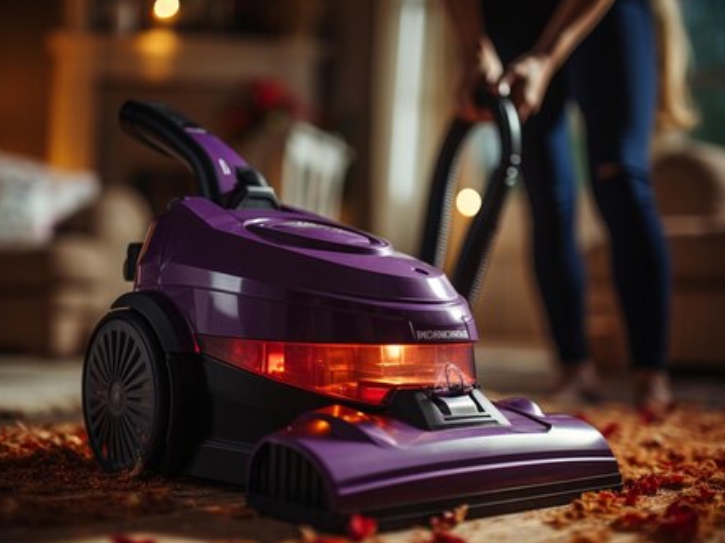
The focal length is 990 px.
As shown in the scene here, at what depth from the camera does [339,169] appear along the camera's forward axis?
16.0 feet

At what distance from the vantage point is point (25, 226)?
371 centimetres

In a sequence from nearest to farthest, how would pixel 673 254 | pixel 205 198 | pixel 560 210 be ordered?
pixel 205 198, pixel 560 210, pixel 673 254

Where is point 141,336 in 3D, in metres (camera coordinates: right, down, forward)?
(-0.21, 0.06, 0.93)

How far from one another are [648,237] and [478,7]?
0.52 metres

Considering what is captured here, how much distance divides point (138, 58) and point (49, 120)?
1.95ft

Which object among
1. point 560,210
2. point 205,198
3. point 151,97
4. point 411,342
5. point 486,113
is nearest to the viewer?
point 411,342

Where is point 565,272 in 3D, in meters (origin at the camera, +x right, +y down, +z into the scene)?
(0.38, 0.00, 1.86)

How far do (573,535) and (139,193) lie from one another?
4.66 metres

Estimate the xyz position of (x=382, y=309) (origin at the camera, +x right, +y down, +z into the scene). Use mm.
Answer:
(17, 33, 849)

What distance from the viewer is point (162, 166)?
5200 mm

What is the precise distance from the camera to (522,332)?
5.01m

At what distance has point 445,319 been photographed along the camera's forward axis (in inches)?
35.0

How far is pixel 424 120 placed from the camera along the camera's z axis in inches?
204

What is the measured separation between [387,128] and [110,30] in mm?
1608

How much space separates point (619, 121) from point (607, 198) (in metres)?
0.13

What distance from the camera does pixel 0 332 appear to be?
3223 millimetres

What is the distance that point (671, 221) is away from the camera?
288cm

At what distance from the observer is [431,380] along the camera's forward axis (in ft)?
2.93

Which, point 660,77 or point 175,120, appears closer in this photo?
point 175,120

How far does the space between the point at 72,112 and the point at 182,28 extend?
740 millimetres

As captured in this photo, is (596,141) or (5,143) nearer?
(596,141)

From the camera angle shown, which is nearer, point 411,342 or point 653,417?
point 411,342
